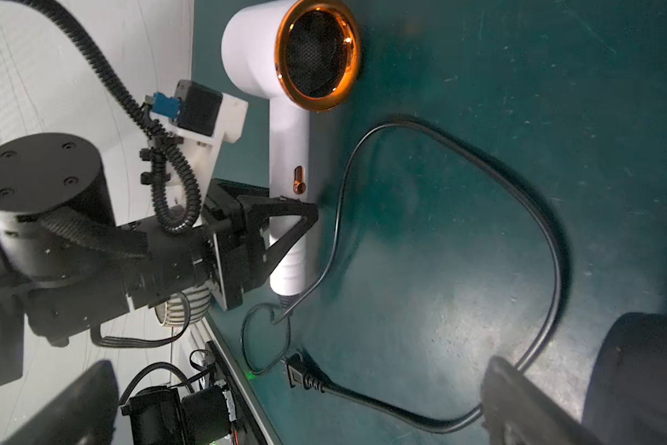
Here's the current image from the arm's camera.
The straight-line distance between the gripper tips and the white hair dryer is 18.3 cm.
